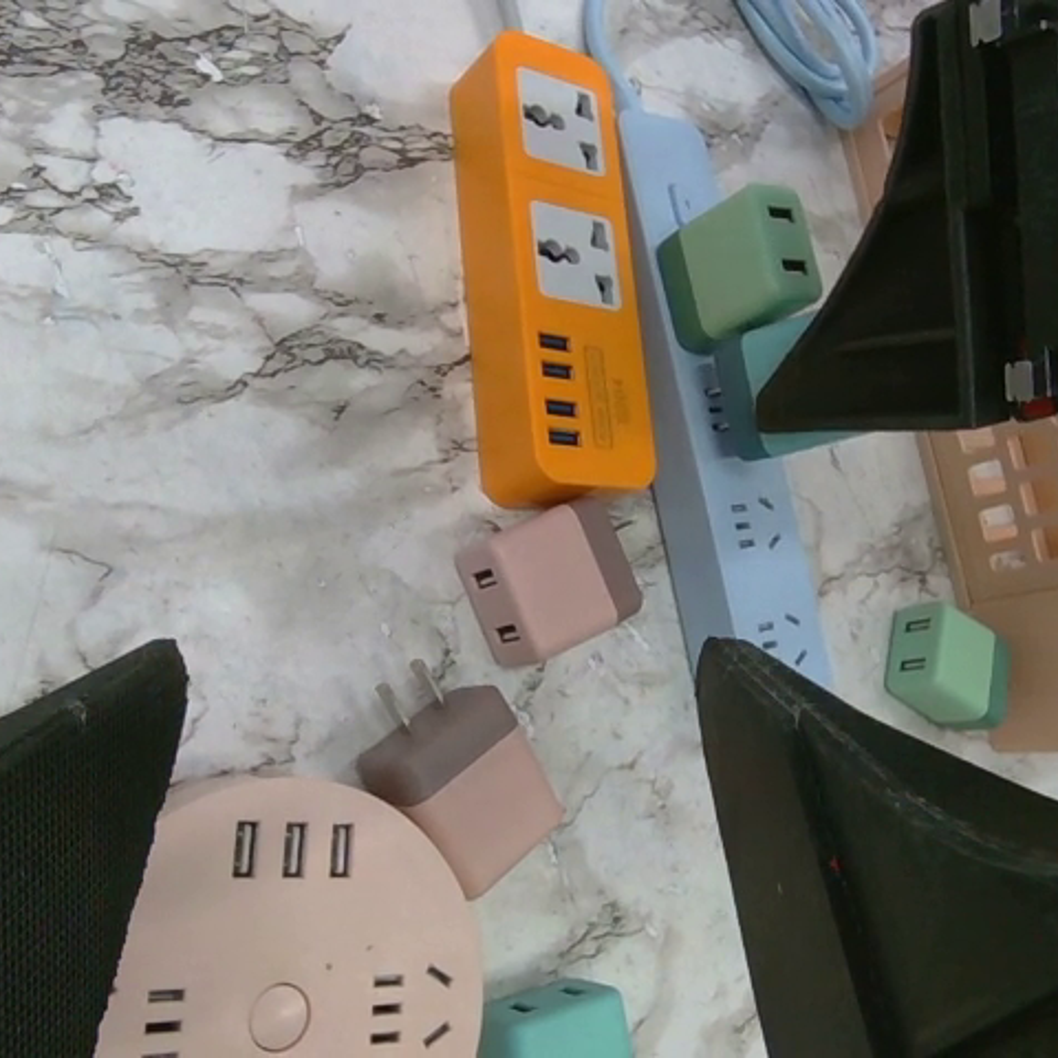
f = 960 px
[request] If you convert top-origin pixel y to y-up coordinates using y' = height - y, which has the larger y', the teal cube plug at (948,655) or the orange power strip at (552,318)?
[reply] The orange power strip
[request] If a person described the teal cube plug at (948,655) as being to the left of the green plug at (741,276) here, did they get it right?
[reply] No
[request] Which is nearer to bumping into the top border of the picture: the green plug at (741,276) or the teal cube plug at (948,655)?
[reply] The green plug
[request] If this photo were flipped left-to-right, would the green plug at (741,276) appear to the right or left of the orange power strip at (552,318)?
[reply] Left
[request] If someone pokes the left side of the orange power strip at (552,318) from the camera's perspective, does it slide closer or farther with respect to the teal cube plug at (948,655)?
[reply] Closer
